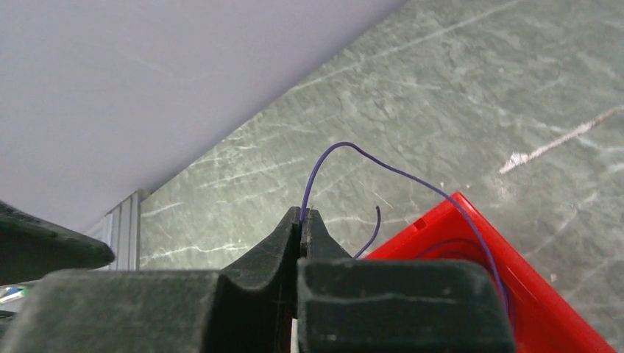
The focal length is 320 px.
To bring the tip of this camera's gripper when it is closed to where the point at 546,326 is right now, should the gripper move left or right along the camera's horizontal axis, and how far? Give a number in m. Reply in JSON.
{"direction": "right", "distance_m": 0.151}

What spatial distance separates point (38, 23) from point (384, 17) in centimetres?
42.0

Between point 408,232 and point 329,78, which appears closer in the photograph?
point 408,232

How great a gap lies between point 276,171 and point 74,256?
11.02 inches

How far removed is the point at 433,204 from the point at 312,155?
16.4cm

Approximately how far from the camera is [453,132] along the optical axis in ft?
1.056

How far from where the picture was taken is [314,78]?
466 mm

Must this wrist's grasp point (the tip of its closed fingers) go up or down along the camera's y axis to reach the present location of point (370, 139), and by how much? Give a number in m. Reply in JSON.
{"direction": "up", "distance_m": 0.060}

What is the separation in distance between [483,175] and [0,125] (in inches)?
22.71

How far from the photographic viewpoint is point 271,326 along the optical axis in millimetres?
56

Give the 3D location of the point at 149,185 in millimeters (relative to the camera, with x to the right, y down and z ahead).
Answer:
(-298, 19, 564)

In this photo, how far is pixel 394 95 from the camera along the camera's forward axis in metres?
0.380

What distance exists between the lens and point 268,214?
0.400 metres

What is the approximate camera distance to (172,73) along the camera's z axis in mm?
428

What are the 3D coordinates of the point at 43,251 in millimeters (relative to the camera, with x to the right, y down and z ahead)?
(-132, 37, 151)

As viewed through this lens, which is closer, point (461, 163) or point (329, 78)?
point (461, 163)

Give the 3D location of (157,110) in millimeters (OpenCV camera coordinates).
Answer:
(-232, -93, 462)

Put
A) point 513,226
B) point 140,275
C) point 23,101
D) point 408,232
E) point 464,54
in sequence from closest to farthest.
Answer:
point 140,275, point 408,232, point 513,226, point 464,54, point 23,101

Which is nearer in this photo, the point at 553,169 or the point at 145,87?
the point at 553,169

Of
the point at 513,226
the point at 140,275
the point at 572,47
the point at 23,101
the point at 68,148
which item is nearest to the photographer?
the point at 140,275

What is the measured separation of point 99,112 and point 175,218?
18.1 centimetres

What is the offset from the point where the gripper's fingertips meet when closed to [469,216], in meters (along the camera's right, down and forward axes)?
(0.104, 0.009, 0.058)

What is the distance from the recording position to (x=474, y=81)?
0.335 metres

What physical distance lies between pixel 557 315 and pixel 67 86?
53.2 centimetres

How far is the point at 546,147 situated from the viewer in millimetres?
274

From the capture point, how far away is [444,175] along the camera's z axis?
1.014 feet

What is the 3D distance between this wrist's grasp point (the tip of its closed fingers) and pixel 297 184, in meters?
0.248
